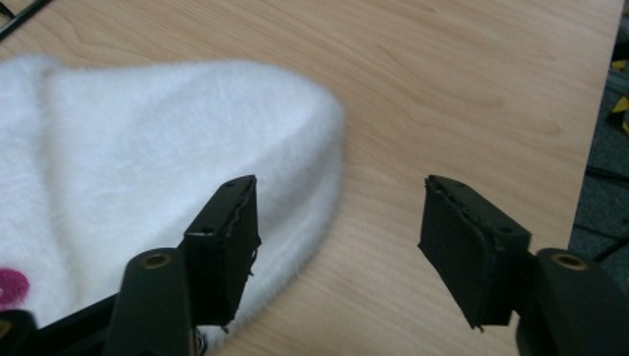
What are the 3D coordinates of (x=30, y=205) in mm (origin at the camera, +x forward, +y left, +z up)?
(180, 160, -16)

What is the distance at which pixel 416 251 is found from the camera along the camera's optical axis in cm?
18.4

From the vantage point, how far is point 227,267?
7.2 centimetres

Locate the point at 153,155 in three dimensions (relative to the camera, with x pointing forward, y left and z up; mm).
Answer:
(186, 93, 13)

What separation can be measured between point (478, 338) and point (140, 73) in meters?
0.26

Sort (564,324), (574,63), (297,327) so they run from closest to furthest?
(564,324) → (297,327) → (574,63)

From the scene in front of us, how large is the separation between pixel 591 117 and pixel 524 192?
0.09 metres

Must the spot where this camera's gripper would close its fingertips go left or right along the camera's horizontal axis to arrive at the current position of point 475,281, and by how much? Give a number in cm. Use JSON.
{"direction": "right", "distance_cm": 2.7}

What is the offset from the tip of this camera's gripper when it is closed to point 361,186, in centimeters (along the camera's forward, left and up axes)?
(8.5, -2.0, 0.1)

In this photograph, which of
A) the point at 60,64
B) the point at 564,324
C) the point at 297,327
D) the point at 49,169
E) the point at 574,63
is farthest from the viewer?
the point at 574,63

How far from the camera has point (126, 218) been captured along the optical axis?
17.7cm

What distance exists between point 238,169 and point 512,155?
0.18m

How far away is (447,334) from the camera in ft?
0.55

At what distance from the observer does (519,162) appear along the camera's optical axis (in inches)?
8.27

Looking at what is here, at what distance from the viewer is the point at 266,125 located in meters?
0.19

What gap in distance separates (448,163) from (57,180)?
23.8cm

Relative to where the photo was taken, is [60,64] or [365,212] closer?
[365,212]

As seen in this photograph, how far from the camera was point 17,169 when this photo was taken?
0.613ft

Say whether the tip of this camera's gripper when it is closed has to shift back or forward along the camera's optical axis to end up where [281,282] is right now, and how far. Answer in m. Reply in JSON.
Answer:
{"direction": "forward", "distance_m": 0.059}

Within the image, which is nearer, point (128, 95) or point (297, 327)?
point (297, 327)

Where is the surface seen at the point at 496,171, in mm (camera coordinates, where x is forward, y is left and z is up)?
(207, -117, 4)

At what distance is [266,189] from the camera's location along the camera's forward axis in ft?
0.57

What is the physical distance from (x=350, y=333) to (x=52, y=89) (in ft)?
0.79

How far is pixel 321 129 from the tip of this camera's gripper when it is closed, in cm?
8.4

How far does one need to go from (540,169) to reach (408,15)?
0.15 metres

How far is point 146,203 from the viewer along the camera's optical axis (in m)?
0.18

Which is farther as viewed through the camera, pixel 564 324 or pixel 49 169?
pixel 49 169
